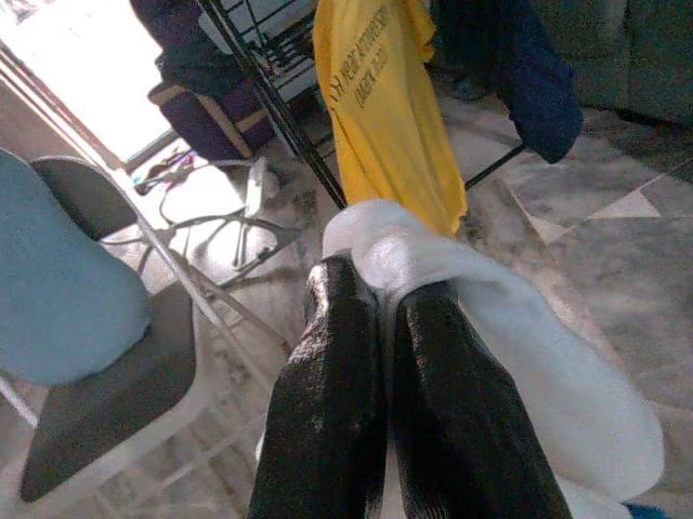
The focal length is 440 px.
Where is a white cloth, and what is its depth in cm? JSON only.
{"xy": [598, 429], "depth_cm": 10.3}
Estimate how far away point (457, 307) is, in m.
0.072
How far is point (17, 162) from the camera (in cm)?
72.6
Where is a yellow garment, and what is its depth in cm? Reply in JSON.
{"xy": [371, 43], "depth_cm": 56.4}
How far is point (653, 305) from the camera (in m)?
0.849
